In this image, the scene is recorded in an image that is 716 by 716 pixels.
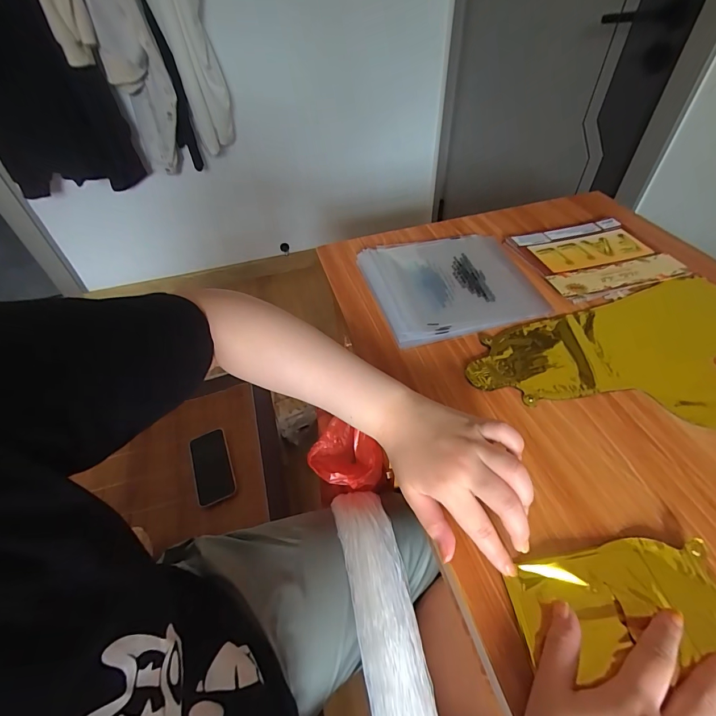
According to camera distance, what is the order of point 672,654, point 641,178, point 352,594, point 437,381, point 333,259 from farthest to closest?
point 641,178, point 333,259, point 352,594, point 437,381, point 672,654

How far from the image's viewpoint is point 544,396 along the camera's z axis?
0.41 metres

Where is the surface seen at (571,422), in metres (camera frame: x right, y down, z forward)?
(0.218, 0.066, 0.387)

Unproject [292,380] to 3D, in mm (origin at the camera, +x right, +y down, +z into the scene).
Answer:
(-64, 22, 371)

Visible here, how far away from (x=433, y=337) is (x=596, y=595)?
291mm

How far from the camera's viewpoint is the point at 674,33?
0.70 m

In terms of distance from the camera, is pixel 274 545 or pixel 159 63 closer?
pixel 274 545

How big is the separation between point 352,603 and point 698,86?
1.03 metres

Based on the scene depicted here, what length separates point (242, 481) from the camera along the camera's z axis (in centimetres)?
71.1

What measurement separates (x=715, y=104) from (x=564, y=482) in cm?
79.4

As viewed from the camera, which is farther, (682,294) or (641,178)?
(641,178)

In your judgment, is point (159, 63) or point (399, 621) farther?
point (159, 63)

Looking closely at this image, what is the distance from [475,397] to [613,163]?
817mm

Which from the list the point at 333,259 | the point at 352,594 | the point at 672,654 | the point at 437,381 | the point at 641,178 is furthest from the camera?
the point at 641,178

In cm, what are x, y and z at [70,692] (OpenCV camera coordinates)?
(-16.1, 18.7, 21.2)

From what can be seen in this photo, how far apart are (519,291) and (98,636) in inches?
21.45

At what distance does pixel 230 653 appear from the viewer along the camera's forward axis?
0.36m

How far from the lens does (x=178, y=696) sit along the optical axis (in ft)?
0.88

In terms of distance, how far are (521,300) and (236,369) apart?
1.231 feet

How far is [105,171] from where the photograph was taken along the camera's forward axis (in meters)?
1.24

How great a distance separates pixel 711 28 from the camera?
629mm

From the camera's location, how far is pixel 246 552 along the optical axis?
0.49m

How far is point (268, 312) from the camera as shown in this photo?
388mm
